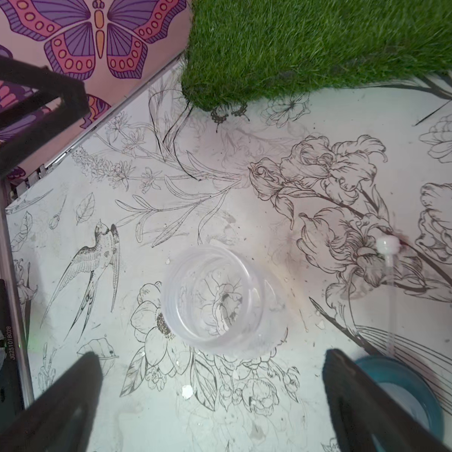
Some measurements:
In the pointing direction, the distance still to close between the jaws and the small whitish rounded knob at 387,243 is 13.1 centimeters.
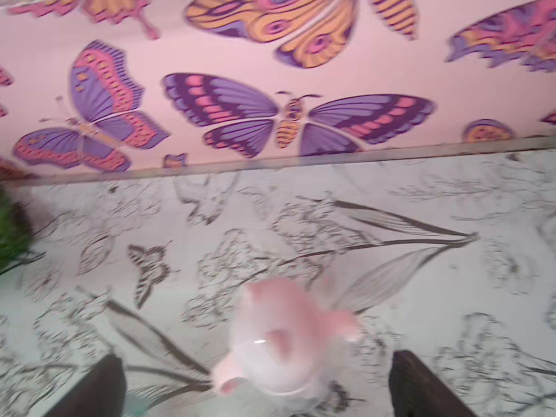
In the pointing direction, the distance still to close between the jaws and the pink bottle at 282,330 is 7.7 centimeters.
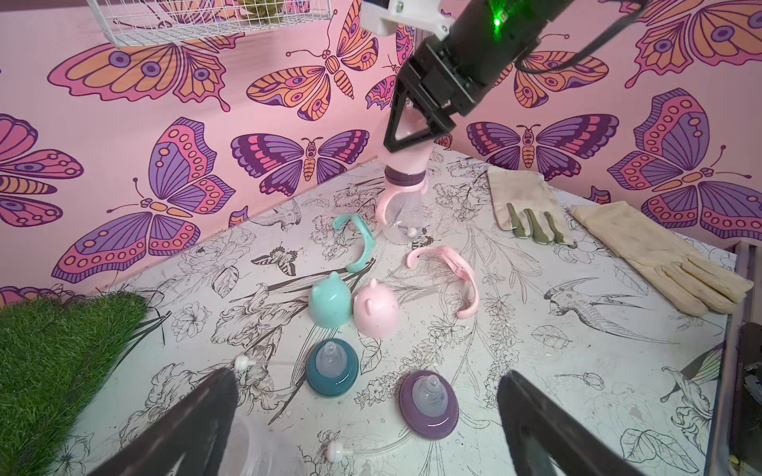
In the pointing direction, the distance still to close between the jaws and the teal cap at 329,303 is 23.1 centimeters.
